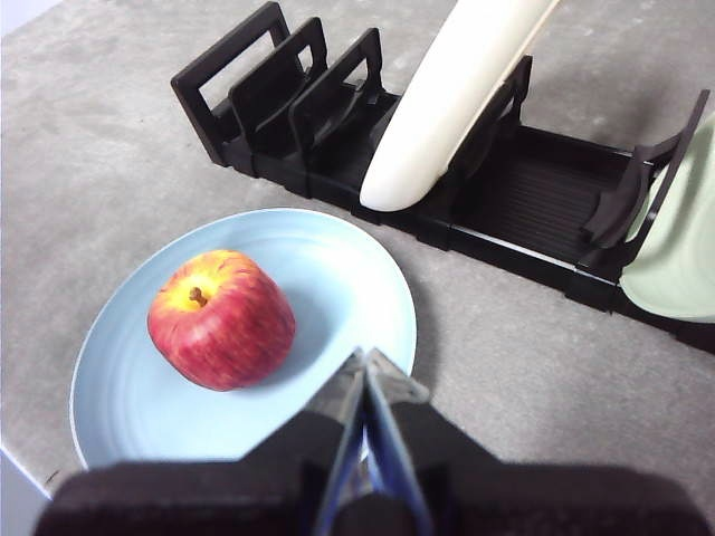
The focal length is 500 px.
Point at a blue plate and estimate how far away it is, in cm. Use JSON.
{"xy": [135, 410], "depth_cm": 29.3}
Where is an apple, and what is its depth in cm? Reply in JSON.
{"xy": [219, 318], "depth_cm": 24.3}
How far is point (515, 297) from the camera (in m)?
0.304
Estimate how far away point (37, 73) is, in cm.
56.8
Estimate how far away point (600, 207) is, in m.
0.312
